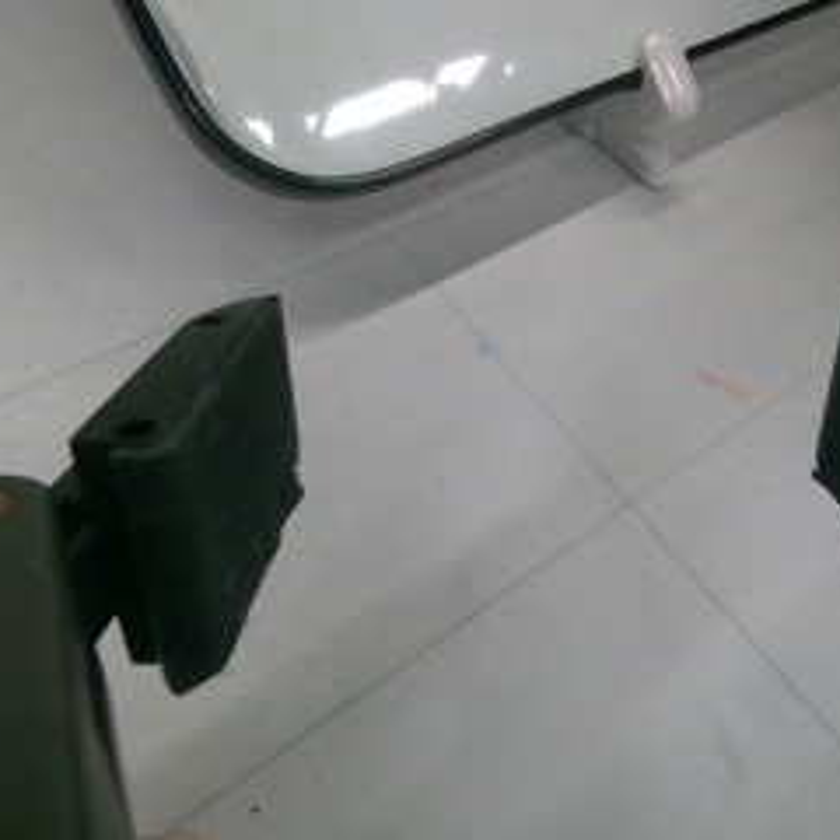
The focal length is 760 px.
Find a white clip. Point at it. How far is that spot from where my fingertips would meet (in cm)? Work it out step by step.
Where the fingertips would meet: at (548, 387), depth ≈ 10.8 cm
White clip: at (621, 120), depth ≈ 21.1 cm
Ahead = object depth − fingertip depth = 21.1 − 10.8 = 10.3 cm
Right of the fingertips ≈ 2.5 cm
Down from the fingertips ≈ -7.9 cm
Distance = √(ahead² + right² + down²) = √(10.3² + 2.5² + (-7.9)²) = 13.2 cm
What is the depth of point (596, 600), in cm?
14.8
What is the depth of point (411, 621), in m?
0.14
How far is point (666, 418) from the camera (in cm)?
17.4
